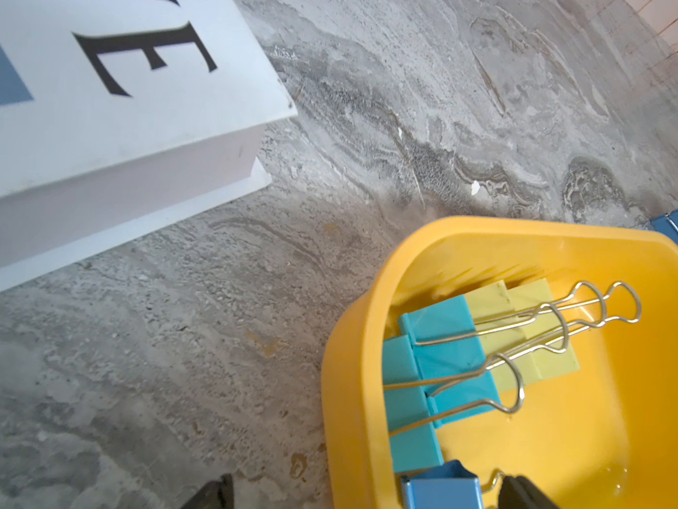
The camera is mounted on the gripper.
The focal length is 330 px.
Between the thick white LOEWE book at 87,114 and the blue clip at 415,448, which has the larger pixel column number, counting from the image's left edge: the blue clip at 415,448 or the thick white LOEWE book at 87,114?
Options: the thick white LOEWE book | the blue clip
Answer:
the blue clip
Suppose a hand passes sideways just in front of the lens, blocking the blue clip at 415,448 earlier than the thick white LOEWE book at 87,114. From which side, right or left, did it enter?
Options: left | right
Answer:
right
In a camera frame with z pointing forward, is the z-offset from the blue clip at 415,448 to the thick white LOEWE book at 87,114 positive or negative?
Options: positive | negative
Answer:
negative
